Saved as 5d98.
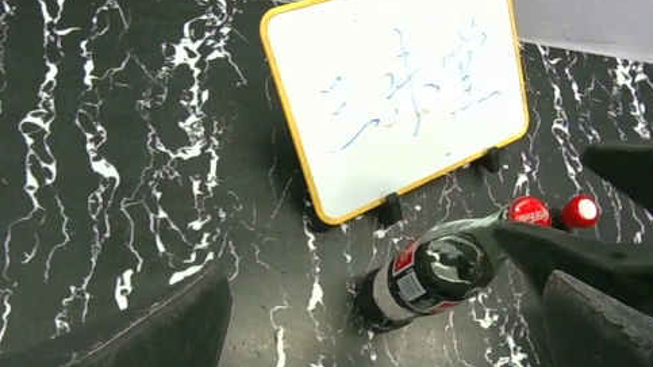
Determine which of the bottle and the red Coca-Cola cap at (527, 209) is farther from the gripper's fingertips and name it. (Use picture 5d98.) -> bottle
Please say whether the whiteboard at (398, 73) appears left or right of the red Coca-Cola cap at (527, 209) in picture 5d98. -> left
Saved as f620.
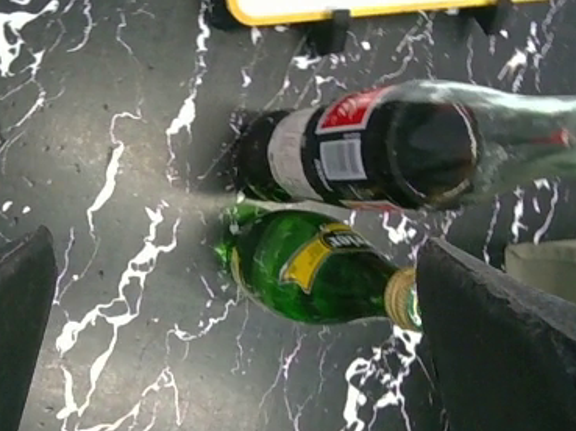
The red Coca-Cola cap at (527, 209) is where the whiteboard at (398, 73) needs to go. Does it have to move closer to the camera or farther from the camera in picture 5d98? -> closer
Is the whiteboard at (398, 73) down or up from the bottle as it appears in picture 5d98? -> up
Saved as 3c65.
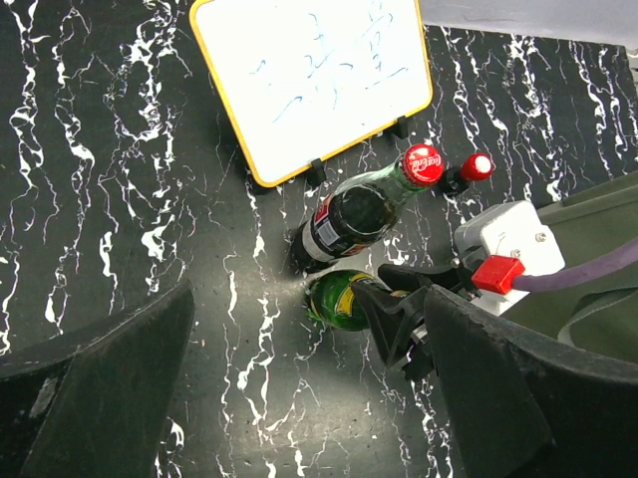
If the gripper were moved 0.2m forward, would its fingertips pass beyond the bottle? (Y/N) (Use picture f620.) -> Y.
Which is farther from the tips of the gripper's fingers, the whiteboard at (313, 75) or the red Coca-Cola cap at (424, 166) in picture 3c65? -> whiteboard
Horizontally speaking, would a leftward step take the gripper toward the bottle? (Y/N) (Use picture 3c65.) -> N.
